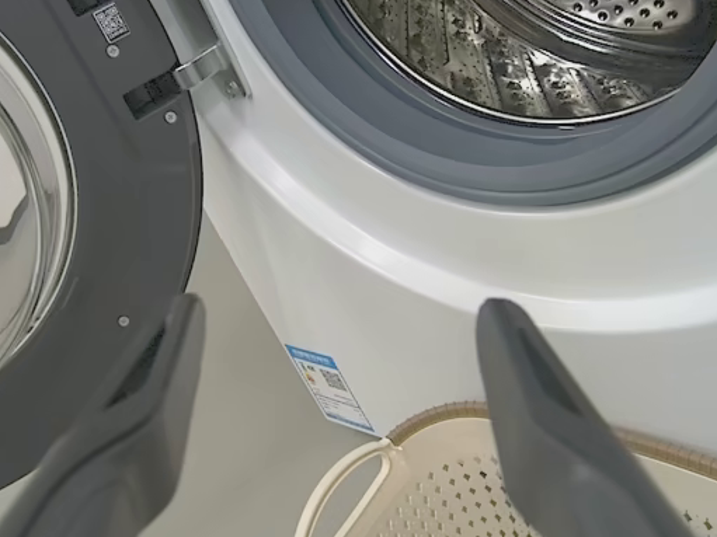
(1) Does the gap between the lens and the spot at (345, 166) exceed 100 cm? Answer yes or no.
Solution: No.
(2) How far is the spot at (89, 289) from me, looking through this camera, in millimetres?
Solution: 451 mm or so.
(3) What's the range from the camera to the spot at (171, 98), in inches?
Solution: Roughly 17.3 in from the viewpoint.
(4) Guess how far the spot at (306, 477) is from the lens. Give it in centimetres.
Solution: Estimated at 68.1 cm.
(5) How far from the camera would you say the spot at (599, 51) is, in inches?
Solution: Roughly 24.3 in from the viewpoint.
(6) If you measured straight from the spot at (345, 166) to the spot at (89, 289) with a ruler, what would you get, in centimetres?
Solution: Roughly 19.0 cm.
